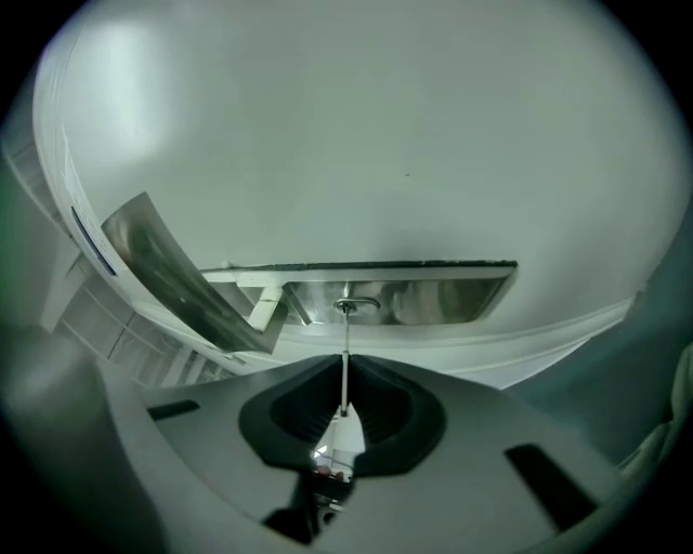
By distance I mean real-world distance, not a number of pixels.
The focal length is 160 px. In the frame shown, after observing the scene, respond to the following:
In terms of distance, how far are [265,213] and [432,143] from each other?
98 millimetres

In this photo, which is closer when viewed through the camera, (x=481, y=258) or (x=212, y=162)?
(x=212, y=162)

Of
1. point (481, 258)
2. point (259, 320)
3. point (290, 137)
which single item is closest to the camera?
point (290, 137)

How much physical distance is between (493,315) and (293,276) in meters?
0.202

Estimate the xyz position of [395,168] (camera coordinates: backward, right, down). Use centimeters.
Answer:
(-6.7, 2.2, -5.0)

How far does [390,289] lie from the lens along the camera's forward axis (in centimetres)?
11.2

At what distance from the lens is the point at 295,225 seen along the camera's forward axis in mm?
96

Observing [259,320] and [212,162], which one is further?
[259,320]

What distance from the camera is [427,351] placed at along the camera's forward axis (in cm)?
20.2

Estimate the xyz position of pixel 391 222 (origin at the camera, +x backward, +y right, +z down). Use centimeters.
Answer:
(-8.8, 2.4, -3.0)

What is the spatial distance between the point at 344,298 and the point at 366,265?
0.030 metres

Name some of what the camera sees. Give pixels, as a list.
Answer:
- key (345, 351)

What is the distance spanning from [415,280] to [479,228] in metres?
0.052

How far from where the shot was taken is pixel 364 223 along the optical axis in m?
0.090

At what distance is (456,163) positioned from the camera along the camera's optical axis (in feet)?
0.197

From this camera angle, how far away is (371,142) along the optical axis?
2.39 inches

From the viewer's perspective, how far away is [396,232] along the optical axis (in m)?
0.092

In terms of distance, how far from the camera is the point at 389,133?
0.057m
